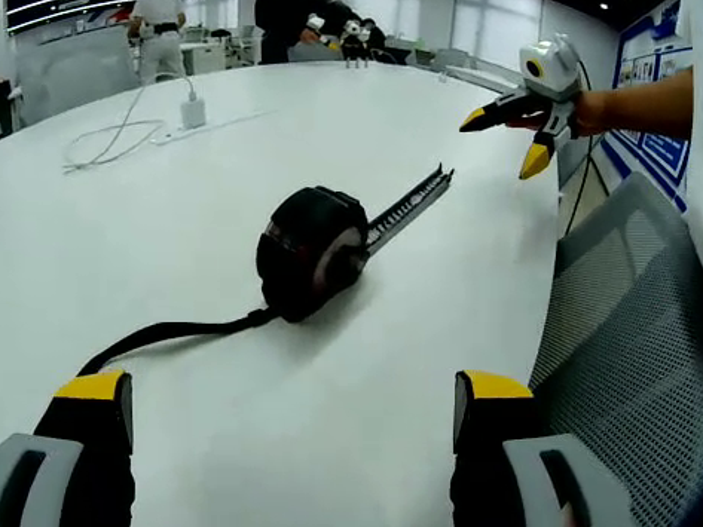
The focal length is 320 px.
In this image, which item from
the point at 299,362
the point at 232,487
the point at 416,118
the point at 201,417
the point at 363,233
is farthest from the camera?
the point at 416,118

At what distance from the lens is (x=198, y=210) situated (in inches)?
12.11

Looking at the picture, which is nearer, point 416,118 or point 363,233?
point 363,233

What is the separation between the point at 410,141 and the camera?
0.556 m

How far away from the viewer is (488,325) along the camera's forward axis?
252mm

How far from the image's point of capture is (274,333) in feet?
0.713

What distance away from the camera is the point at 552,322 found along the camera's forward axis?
0.932 ft

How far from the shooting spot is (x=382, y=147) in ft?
1.658

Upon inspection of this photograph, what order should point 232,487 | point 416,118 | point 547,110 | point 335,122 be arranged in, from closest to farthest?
point 232,487
point 547,110
point 335,122
point 416,118

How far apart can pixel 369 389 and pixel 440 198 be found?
28.4 centimetres

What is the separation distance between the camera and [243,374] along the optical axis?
188mm

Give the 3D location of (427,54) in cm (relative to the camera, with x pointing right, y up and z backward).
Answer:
(124.7, 303.3, -383.6)

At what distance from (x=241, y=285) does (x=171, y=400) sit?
0.110 metres

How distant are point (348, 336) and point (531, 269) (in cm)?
23.1

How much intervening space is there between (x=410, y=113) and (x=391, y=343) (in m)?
0.663

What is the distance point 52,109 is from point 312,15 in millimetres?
1234

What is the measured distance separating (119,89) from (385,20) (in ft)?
18.050

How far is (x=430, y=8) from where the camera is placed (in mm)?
3950

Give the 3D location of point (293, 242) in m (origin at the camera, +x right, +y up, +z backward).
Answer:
(-0.035, 0.012, -0.187)

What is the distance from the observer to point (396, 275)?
282mm

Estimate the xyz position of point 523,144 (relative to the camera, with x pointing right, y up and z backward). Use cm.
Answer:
(47.2, 29.7, -70.8)

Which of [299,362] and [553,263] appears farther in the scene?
[553,263]

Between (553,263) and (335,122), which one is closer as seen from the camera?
(553,263)
